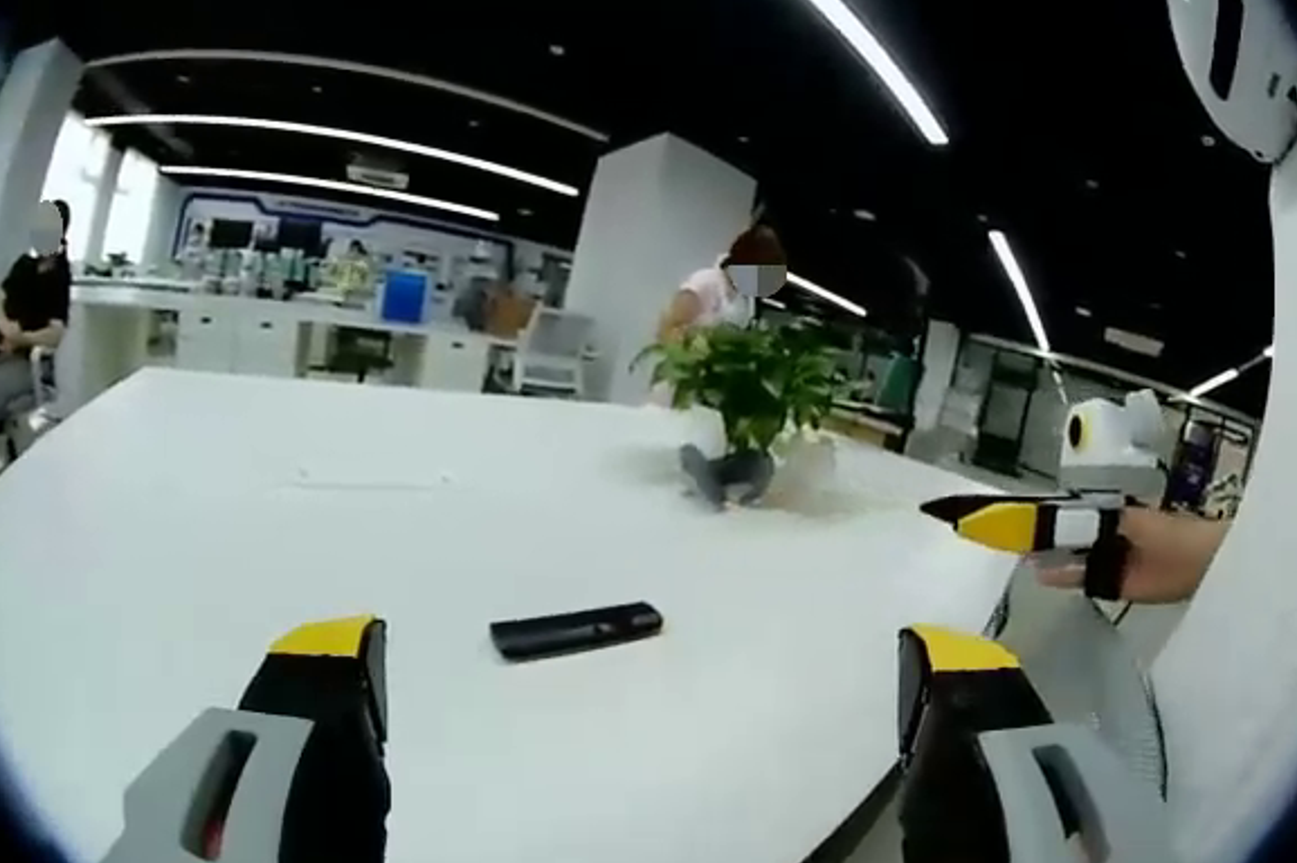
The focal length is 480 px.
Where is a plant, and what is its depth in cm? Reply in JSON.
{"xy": [772, 380], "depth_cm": 76.8}
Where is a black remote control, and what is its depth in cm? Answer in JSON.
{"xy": [551, 634], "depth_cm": 32.9}
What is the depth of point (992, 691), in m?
0.060
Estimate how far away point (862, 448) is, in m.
1.525
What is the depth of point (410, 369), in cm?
265.9
